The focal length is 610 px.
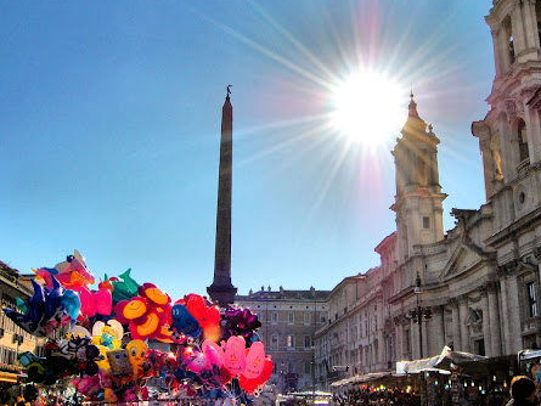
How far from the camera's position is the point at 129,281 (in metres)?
9.84

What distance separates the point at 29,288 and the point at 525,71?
132 feet

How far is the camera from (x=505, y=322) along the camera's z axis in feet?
105

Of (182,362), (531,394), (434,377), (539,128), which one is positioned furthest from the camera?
(539,128)

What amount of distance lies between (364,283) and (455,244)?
28.0m

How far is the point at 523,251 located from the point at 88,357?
26.2 metres

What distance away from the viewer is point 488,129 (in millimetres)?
35859

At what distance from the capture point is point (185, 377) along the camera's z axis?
9111 millimetres

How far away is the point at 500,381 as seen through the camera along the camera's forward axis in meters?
23.2

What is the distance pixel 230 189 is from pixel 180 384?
9971mm

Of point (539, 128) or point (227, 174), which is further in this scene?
point (539, 128)

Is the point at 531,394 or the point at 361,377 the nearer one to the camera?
the point at 531,394

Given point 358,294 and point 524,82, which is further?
point 358,294

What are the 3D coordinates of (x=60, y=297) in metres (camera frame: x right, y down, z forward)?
(-2.79, 1.26, 8.36)

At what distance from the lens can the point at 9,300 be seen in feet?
151

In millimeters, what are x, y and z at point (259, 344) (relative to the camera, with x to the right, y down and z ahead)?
(-163, 2150, 9294)

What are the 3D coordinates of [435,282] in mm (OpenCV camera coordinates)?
(12828, 6176, 46778)

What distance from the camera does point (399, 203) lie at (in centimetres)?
5270

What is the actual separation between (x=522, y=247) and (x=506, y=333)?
5.07 metres

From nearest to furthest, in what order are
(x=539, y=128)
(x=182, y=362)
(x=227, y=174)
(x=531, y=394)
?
(x=531, y=394) < (x=182, y=362) < (x=227, y=174) < (x=539, y=128)

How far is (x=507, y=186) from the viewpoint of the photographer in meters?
31.9

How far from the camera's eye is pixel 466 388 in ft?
71.1

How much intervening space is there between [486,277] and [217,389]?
30936mm
